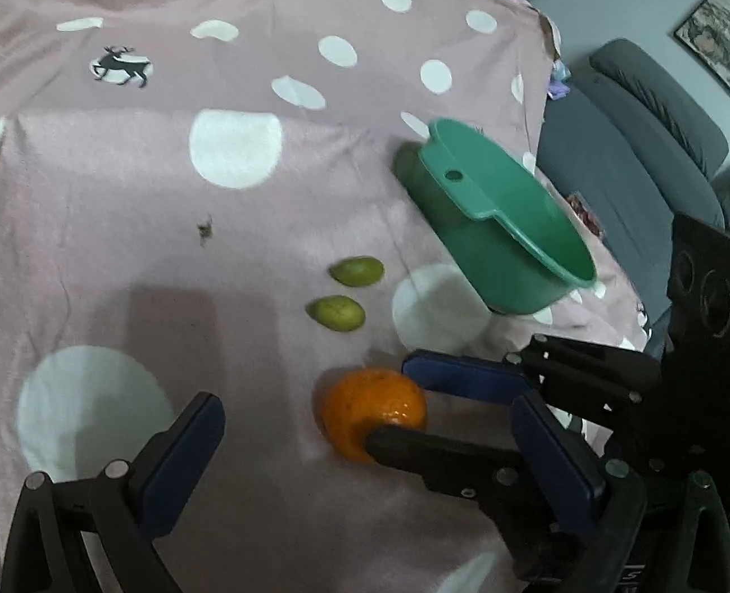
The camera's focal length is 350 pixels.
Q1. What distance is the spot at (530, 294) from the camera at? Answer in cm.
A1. 23.6 cm or so.

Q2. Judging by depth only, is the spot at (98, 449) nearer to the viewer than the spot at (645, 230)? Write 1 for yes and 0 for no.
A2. 1

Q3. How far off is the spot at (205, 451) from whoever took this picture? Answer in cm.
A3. The camera is 8.9 cm from the spot at (205, 451).

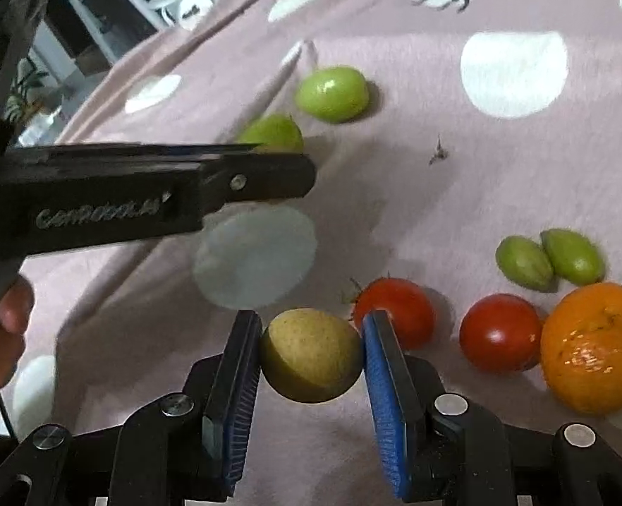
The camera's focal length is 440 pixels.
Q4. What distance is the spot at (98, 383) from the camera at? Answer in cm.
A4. 20.0 cm or so.

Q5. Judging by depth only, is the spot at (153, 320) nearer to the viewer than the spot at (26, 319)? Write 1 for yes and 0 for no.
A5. 0

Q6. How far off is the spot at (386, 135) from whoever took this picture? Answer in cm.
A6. The camera is 25.7 cm from the spot at (386, 135).

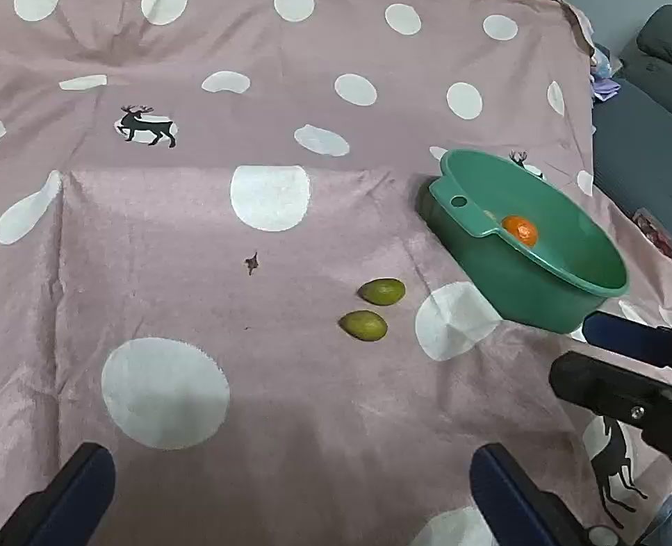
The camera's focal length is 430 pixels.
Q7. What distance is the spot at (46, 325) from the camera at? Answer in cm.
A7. 17.2 cm or so.

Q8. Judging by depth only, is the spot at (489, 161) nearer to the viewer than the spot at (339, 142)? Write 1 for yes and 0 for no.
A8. 1

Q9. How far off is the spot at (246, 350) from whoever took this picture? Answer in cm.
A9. The camera is 23.6 cm from the spot at (246, 350).

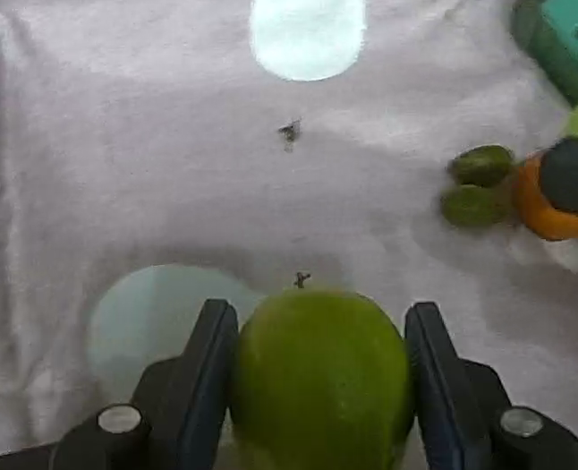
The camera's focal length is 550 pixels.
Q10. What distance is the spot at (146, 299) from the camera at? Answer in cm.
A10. 18.9 cm or so.

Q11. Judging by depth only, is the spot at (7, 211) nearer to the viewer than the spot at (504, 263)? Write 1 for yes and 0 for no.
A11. 1

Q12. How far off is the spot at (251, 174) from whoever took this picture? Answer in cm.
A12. The camera is 23.6 cm from the spot at (251, 174).

